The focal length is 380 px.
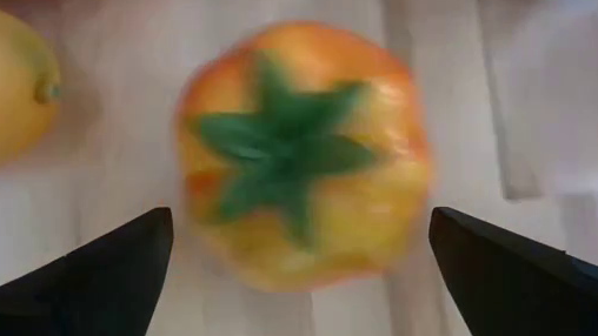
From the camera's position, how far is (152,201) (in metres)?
0.15

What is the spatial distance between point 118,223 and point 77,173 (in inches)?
1.01

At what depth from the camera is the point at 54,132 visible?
0.472ft

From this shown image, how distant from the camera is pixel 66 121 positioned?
0.475 ft

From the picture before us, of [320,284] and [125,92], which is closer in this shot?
[320,284]

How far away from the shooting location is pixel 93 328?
6.6 centimetres

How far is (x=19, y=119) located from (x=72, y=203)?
0.05m

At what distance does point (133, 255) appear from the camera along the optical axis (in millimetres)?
80

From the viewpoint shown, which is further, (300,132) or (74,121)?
(74,121)

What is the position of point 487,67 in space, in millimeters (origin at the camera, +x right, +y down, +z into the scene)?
(81, -44, 169)

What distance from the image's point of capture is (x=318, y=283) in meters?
0.10

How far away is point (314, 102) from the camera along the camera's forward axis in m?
0.09

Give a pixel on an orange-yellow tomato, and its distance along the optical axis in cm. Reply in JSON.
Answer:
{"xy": [299, 154], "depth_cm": 9.0}

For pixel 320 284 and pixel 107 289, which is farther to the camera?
pixel 320 284

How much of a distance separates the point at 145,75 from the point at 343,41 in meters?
0.09

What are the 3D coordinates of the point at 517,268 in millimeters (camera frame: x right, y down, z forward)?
(42, 20, 77)

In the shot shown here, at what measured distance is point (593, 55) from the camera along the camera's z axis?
0.18 m

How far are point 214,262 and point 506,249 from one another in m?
0.10
